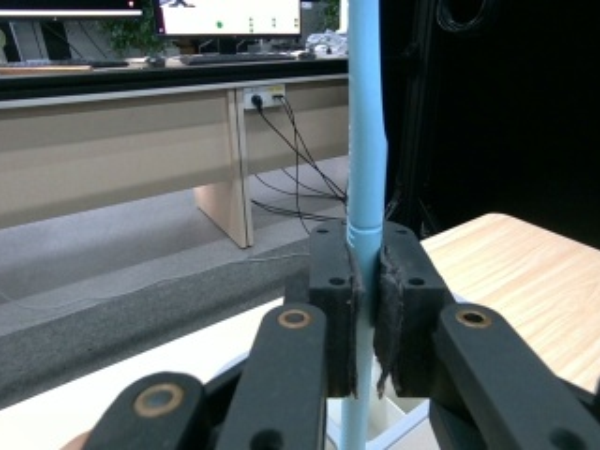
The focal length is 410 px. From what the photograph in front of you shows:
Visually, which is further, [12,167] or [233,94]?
[233,94]

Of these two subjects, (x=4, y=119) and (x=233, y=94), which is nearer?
(x=4, y=119)

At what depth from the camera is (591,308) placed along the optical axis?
39.1 cm

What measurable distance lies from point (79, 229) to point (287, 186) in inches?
40.10

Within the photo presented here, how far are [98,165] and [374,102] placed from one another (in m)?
1.431

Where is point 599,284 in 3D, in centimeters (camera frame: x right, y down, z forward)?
(33.1, 6.5, 42.6)

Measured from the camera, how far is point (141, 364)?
35.2cm

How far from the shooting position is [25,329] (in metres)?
1.394

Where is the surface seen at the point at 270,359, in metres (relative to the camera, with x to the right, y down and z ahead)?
(-0.004, 0.020, 0.061)

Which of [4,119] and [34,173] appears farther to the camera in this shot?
[34,173]

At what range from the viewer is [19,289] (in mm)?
1591

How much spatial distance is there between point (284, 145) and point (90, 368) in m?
1.033

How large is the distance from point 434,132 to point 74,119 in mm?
1123

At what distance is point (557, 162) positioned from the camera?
0.980 meters

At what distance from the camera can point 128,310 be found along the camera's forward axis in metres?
1.468

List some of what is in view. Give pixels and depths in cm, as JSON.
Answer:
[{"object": "toothbrush", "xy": [364, 141], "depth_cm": 8.5}]

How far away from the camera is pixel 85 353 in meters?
1.292

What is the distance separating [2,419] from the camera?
310 mm
